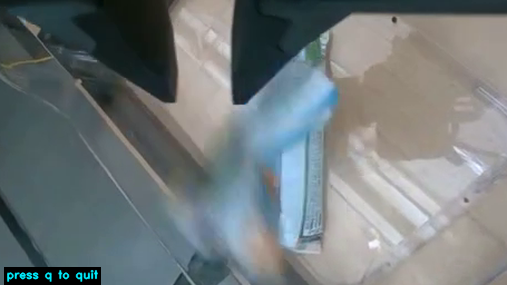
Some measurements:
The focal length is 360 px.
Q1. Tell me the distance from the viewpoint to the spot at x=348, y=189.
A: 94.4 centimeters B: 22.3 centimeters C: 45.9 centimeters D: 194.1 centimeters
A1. B

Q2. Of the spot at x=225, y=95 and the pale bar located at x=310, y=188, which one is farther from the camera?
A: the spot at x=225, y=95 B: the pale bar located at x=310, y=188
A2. A

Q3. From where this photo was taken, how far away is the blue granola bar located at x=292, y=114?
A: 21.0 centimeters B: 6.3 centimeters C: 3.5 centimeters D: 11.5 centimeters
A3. A

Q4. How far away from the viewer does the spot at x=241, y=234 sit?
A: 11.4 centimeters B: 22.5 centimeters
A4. B

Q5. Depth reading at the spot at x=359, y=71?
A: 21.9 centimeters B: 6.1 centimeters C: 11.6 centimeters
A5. A

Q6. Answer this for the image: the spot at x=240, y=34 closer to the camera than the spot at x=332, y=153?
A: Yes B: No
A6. A

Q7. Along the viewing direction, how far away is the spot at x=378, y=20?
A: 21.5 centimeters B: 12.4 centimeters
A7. A

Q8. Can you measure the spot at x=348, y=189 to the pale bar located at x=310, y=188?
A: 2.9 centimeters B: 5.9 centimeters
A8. A

